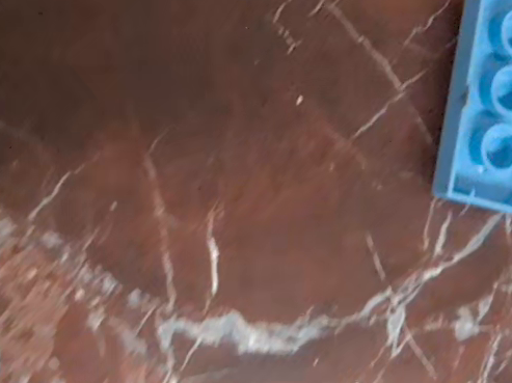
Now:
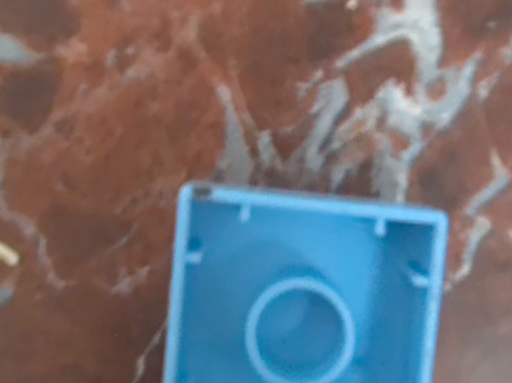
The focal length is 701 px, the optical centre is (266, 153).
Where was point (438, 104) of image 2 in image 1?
out of view
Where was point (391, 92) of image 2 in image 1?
out of view
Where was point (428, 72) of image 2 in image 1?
out of view
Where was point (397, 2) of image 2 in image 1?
out of view
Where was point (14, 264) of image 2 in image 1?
out of view
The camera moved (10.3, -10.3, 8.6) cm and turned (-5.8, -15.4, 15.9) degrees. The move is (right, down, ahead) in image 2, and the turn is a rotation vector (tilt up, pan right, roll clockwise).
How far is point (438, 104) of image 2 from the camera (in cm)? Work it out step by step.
In image 1: out of view, so can't triangulate
Depth by eye: about 9.6 cm
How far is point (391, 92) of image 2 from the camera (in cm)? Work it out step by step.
In image 1: out of view, so can't triangulate
Depth by eye: about 9.6 cm
